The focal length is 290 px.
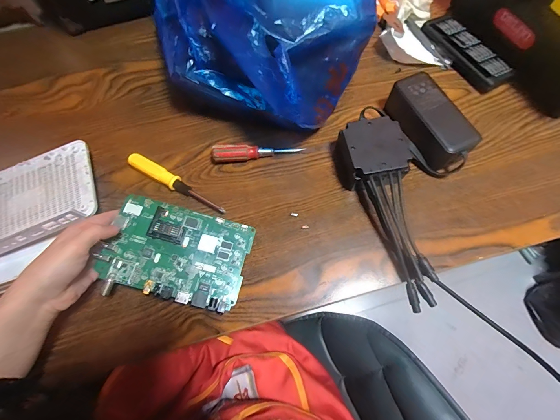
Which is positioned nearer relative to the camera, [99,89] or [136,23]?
[99,89]

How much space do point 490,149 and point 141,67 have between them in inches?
21.69

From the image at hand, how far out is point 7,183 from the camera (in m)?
0.38

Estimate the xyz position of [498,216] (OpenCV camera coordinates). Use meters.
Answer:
(0.276, 0.008, 0.365)

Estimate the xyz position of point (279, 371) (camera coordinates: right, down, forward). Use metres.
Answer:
(0.000, 0.263, 0.471)

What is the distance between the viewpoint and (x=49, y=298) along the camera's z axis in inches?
10.59

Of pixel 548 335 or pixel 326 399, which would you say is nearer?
pixel 326 399

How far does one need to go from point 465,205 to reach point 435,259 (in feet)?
0.30

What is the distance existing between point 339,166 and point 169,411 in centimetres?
42.4

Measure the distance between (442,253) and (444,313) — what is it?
0.77m

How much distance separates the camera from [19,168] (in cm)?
38.2

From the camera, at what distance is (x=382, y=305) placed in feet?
3.39

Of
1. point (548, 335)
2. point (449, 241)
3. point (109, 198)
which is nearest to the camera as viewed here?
point (449, 241)

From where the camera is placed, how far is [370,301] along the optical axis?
1041 millimetres

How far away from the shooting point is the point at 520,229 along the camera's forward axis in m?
0.36

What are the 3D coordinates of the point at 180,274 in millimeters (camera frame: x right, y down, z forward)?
(-117, 76, 339)

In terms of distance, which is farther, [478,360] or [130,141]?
[478,360]

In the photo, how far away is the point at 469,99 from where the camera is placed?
0.43m

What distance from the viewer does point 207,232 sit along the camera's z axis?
0.36m

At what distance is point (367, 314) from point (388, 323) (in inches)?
3.02

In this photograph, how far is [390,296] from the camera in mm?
1027

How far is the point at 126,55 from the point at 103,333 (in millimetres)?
529

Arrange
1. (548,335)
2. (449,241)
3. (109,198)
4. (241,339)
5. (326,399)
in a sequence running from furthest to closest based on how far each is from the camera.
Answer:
(548,335), (241,339), (326,399), (109,198), (449,241)
